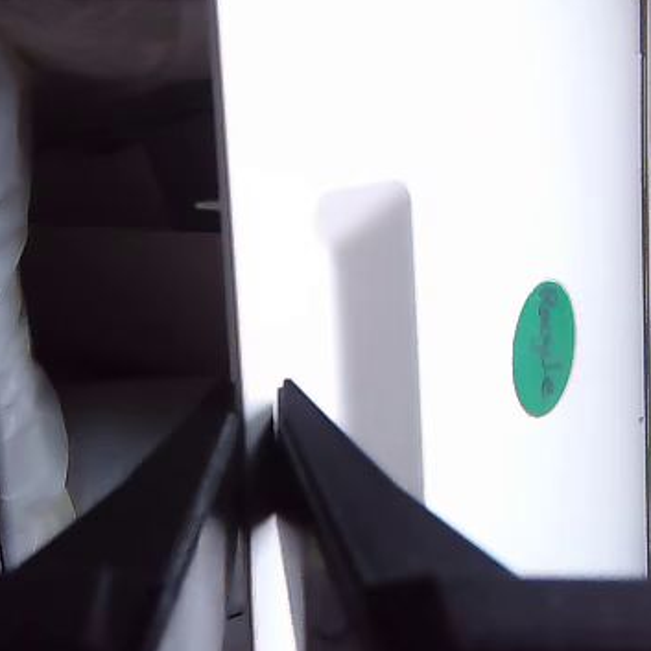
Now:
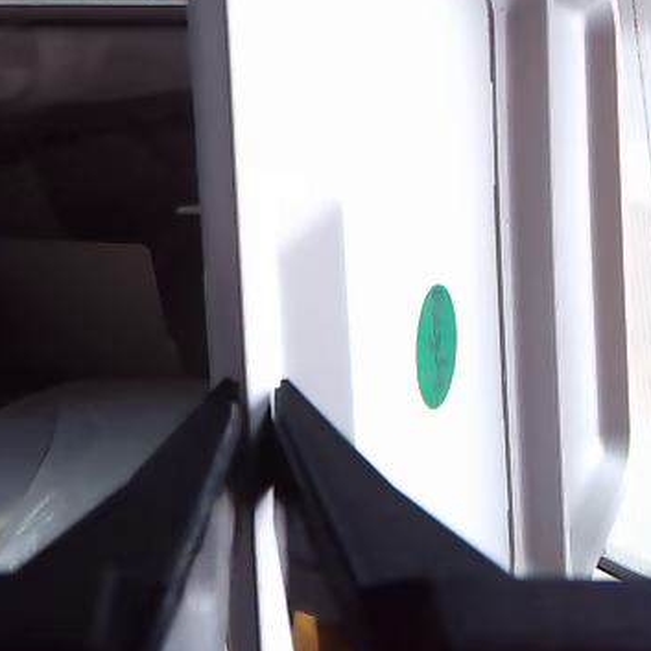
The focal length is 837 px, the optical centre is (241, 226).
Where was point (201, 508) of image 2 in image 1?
on the gripper
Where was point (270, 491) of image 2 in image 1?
moved
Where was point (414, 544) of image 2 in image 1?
on the gripper
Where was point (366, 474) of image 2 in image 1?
on the gripper
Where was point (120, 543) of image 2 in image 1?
on the gripper
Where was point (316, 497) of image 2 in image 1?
on the gripper
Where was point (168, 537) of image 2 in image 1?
on the gripper
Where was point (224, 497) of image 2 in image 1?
on the gripper
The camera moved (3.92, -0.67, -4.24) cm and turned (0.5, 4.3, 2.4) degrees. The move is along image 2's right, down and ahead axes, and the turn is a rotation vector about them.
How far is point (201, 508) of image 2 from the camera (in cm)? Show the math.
Match in image 1: it moves with the camera, so can't triangulate
Depth ≈ 9.1 cm
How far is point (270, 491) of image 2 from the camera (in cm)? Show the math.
Match in image 1: it moved, so can't triangulate
Depth ≈ 12.1 cm
